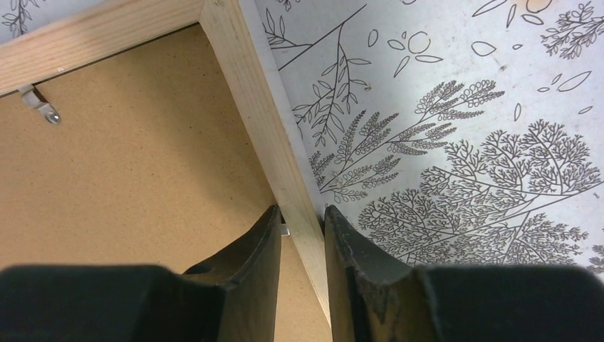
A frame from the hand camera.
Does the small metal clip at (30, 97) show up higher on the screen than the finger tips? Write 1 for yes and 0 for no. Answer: 1
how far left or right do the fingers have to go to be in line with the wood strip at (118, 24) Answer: left: 67 millimetres
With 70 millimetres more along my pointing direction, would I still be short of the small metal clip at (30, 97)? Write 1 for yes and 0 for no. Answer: 0
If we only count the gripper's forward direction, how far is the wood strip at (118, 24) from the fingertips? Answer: 31 millimetres
